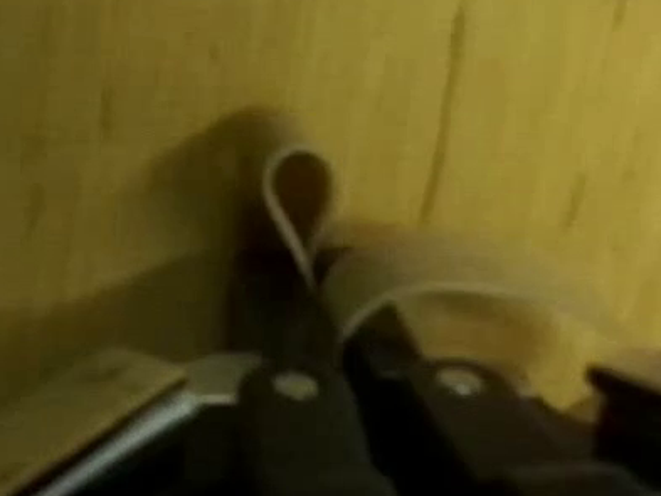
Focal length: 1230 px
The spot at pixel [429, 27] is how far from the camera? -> 0.166m from the camera.
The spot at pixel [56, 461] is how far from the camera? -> 0.108m from the camera.
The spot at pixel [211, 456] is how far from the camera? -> 0.123m from the camera.
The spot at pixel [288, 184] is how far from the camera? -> 0.170m from the camera.
